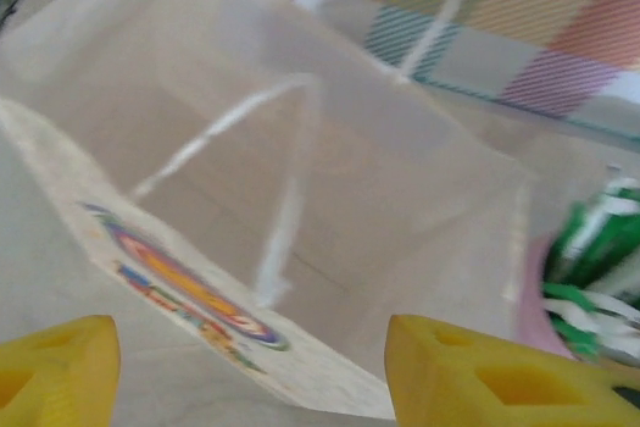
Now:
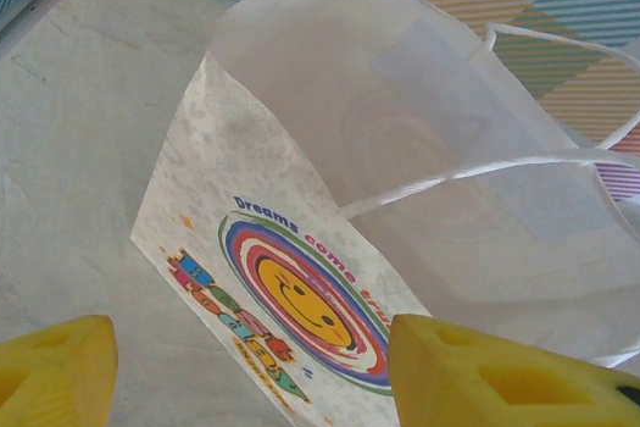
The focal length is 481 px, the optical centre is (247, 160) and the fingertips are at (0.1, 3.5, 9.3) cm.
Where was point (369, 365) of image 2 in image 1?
[255, 326]
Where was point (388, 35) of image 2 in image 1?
[207, 10]
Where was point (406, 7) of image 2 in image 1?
out of view
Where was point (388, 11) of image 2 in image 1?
out of view
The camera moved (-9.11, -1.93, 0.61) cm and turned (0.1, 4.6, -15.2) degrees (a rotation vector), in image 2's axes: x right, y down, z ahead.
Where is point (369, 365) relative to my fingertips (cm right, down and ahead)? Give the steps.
In image 1: (255, 326)
Lens distortion: small
With the camera's turn undone = (255, 326) rotated by (-0.1, -4.6, 15.2) degrees = (173, 319)
Shift in x = 173 − 369 = -196 px
Pixels from centre = 173 − 247 = -74 px
Depth = (focal length × move right − pixels from centre × move ahead) ÷ shift = (481 × (-9.11) − (-74) × 0.61) ÷ (-196) = (-4381.91 − (-45.14)) ÷ (-196) = -4336.77 ÷ (-196) = 22.1 cm
Right of the camera = (x − centre x) × depth ÷ focal length = (369 − 247) × 22.1 ÷ 481 = 5.6 cm
Down from the camera = (y − centre y) × depth ÷ focal length = (365 − 160) × 22.1 ÷ 481 = 9.4 cm
From the fingertips = (right, down, depth) − fingertips = (5.6, 9.4, 22.1) − (0.1, 3.5, 9.3) = (5.5, 5.9, 12.8) cm
Would closing now pinch that exact spot? no
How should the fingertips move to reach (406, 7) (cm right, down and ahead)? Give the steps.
In image 1: out of view, so can't triangulate
Depth ≈ 23.3 cm
Right of the camera = (x − centre x) × depth ÷ focal length = (406 − 247) × 23.3 ÷ 481 = 7.7 cm
Down from the camera = (y − centre y) × depth ÷ focal length = (7 − 160) × 23.3 ÷ 481 = -7.4 cm
From the fingertips = (right, down, depth) − fingertips = (7.7, -7.4, 23.3) − (0.1, 3.5, 9.3) = (7.6, -10.9, 14.0) cm
Would closing now pinch that exact spot? no
